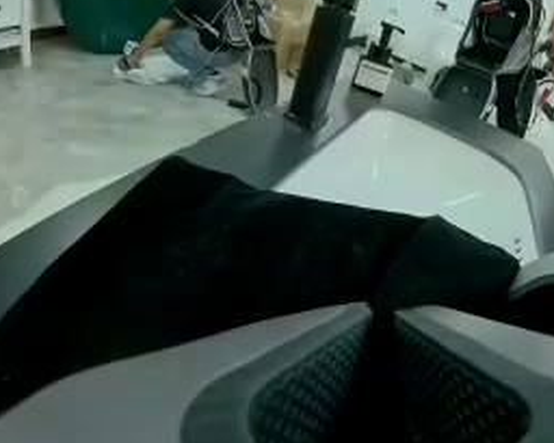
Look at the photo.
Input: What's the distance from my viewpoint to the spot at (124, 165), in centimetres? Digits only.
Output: 146.4
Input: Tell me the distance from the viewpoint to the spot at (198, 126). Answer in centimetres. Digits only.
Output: 182.0
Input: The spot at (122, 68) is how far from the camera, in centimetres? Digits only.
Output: 197.2
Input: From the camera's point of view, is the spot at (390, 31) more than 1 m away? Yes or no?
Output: no
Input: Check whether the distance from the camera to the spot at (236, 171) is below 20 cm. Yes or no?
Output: no
